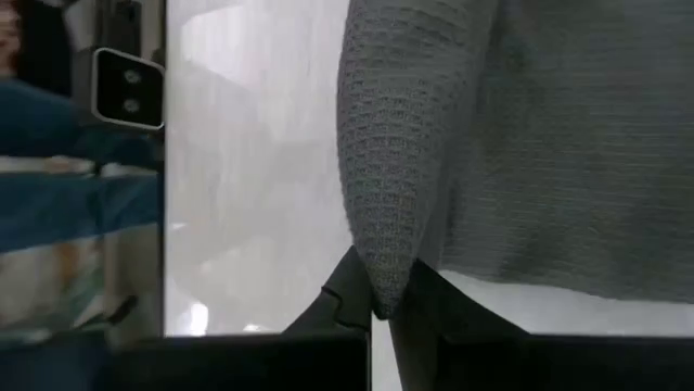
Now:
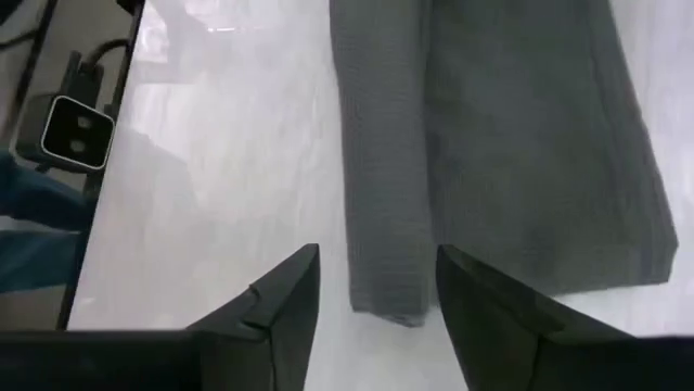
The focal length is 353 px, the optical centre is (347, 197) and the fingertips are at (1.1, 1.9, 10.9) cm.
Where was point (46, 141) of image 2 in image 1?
[99, 105]
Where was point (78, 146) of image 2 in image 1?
[132, 105]
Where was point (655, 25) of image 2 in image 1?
out of view
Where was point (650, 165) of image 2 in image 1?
out of view
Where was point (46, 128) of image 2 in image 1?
[94, 90]
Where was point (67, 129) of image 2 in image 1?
[117, 88]
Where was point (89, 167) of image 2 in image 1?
[149, 128]
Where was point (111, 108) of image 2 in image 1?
[158, 53]
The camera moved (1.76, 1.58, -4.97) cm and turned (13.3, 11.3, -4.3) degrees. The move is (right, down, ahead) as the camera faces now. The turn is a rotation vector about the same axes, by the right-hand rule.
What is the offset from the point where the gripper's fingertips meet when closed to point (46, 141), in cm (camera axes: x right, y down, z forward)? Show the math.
Match in image 1: (99, 105)
Lens distortion: small
Corrected for the turn = (99, 105) rotated by (-13.3, -11.3, 4.3) degrees = (-2, 157)
Shift in x = -2 - 46 = -48 px
Pixels from centre = -2 - 347 = -349 px
Depth = (focal length · move right - pixels from centre · move ahead) / shift = (353 · 1.76 - (-349) · (-4.97)) / (-48) = (621.28 - 1734.53) / (-48) = -1113.25 / (-48) = 23.2 cm
Right of the camera ≈ -20.1 cm
Down from the camera ≈ -3.7 cm
Offset = (right, down, depth) - fingertips = (-20.1, -3.7, 23.2) - (1.1, 1.9, 10.9) = (-21.2, -5.6, 12.3) cm
Between the fingers? no
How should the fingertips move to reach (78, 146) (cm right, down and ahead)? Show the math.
Match in image 1: (132, 105)
Lens distortion: small
Corrected for the turn = (132, 105) rotated by (-13.3, -11.3, 4.3) degrees = (40, 162)
Shift in x = 40 - 78 = -38 px
Pixels from centre = 40 - 347 = -307 px
Depth = (focal length · move right - pixels from centre · move ahead) / shift = (353 · 1.76 - (-307) · (-4.97)) / (-38) = (621.28 - 1525.79) / (-38) = -904.51 / (-38) = 23.8 cm
Right of the camera ≈ -18.4 cm
Down from the camera ≈ -3.5 cm
Offset = (right, down, depth) - fingertips = (-18.4, -3.5, 23.8) - (1.1, 1.9, 10.9) = (-19.5, -5.4, 12.9) cm
Between the fingers? no
